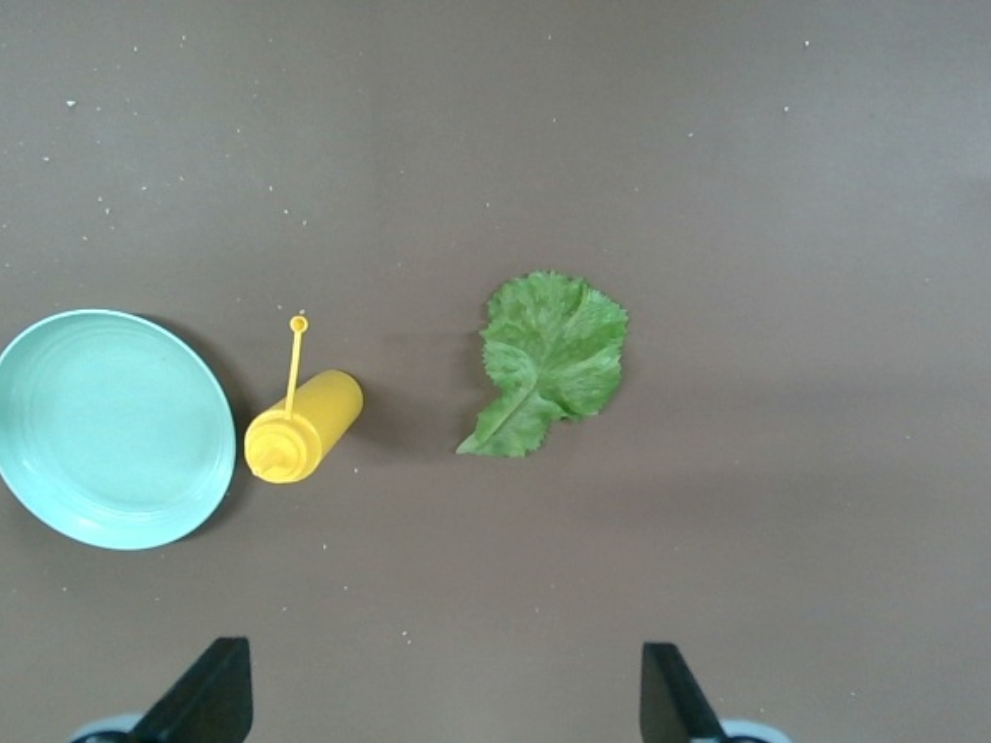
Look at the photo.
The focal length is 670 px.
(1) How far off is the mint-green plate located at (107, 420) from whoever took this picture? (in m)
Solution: 0.544 m, roughly.
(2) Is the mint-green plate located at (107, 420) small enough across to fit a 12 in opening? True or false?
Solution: true
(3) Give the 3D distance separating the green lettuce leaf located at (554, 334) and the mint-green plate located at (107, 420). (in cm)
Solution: Approximately 37.2 cm.
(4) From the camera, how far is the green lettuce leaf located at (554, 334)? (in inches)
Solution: Estimated at 20.6 in.
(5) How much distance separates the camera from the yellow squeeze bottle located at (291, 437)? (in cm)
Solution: 39.9 cm.
